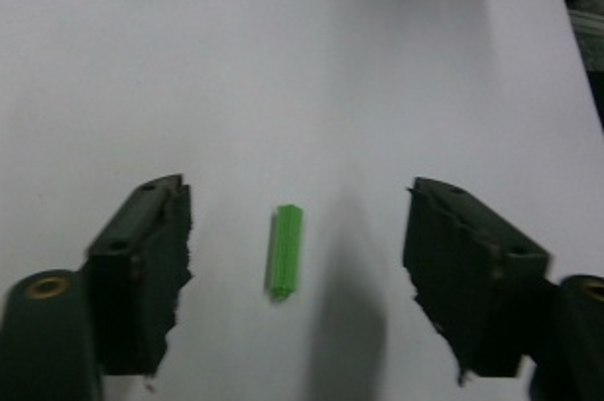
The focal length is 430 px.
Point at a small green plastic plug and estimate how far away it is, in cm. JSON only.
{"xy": [286, 250], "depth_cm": 11.8}
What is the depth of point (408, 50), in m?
0.16
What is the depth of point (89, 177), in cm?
12.4
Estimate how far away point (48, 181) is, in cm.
12.2
